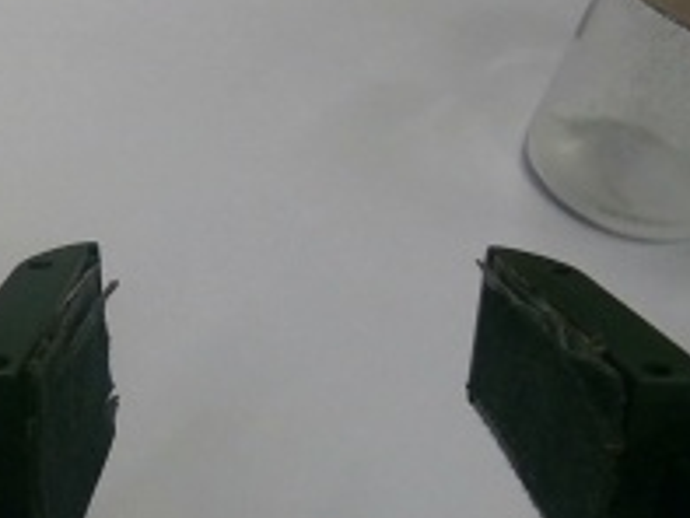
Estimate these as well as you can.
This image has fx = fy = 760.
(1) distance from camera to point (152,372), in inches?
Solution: Estimated at 8.3 inches.
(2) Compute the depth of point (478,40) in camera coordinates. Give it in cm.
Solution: Maybe 36.9 centimeters.
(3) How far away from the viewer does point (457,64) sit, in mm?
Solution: Estimated at 352 millimeters.
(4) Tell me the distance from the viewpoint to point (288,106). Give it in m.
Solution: Around 0.309 meters.
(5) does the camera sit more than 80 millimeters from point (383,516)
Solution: yes
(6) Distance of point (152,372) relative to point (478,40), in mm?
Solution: 236 millimeters or so.
